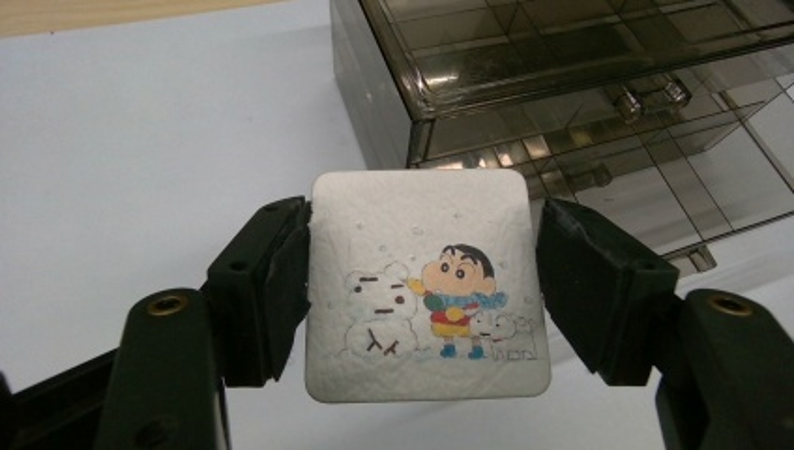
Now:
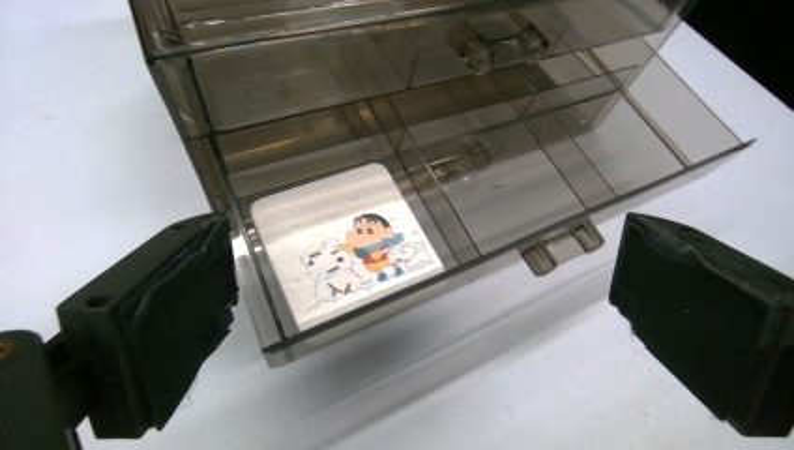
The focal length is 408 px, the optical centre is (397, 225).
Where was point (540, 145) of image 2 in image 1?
[655, 163]
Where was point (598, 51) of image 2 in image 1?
[731, 91]
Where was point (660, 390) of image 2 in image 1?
hidden
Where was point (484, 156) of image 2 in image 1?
[605, 176]
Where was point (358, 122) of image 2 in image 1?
[518, 152]
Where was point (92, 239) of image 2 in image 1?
hidden
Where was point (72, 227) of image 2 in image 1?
hidden
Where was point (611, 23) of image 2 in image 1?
[750, 71]
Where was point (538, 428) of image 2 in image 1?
[635, 407]
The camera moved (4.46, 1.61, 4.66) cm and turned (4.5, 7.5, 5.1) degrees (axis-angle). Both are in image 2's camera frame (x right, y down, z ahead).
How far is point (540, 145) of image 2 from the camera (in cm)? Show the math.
Match in image 1: (655, 163)
Lens distortion: small
Corrected for the turn = (655, 163) rotated by (-4.5, -7.5, -5.1) degrees = (579, 180)
Disparity in x = 579 − 540 = 39 px
Pixels from centre = 579 − 397 = 182 px
Depth = (focal length × move right − pixels from centre × move ahead) ÷ disparity = (408 × 4.46 − 182 × 4.66) ÷ 39 = (1819.68 − 848.12) ÷ 39 = 971.56 ÷ 39 = 24.9 cm
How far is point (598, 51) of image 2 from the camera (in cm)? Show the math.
Match in image 1: (731, 91)
Lens distortion: small
Corrected for the turn = (731, 91) rotated by (-4.5, -7.5, -5.1) degrees = (634, 112)
Disparity in y = 112 − 51 = 61 px
Pixels from centre = 112 − 225 = -113 px
Depth = (focal length × move down − pixels from centre × move ahead) ÷ disparity = (408 × 1.61 − (-113) × 4.66) ÷ 61 = (656.88 − (-526.58)) ÷ 61 = 1183.46 ÷ 61 = 19.4 cm
